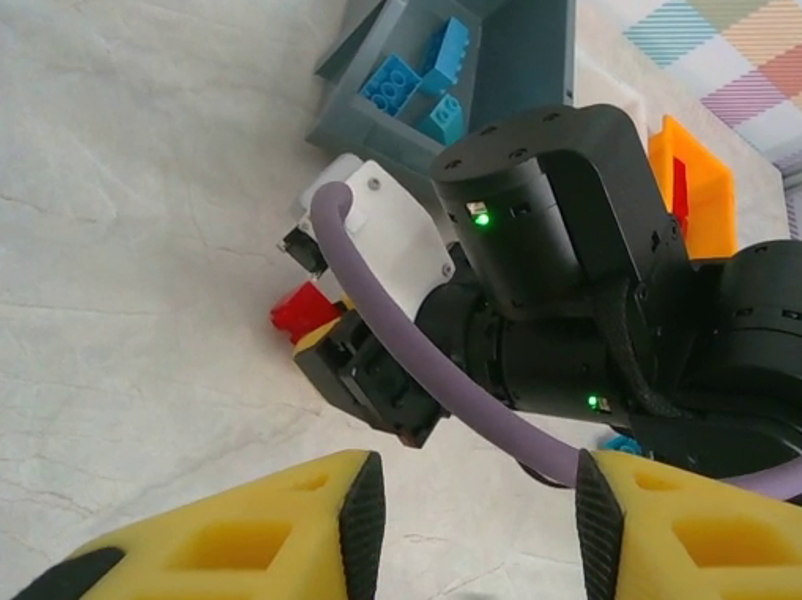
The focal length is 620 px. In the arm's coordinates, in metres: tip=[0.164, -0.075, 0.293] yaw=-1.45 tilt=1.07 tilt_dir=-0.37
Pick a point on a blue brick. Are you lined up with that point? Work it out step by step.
Blue brick: at (445, 122)
Going straight down, the gripper lands at: (89, 521)
Offset right in the image ≈ 0.163 m
Offset up in the image ≈ 0.273 m
Image right, in the arm's axes = (cos(yaw), sin(yaw)) = (cos(-1.45), sin(-1.45)) = (0.121, -0.993)
Image up, in the arm's axes = (-sin(yaw), cos(yaw)) = (0.993, 0.121)
Move = offset right * image right + offset up * image up = 0.163 * (0.121, -0.993) + 0.273 * (0.993, 0.121) = (0.291, -0.129) m
Goal = tip + move = (0.164, -0.075) + (0.291, -0.129) = (0.455, -0.204) m
Distance to move = sqrt(0.291^2 + (-0.129)^2) = 0.318 m
Lined up (within 0.02 m)? 0.318 >= 0.02, so no
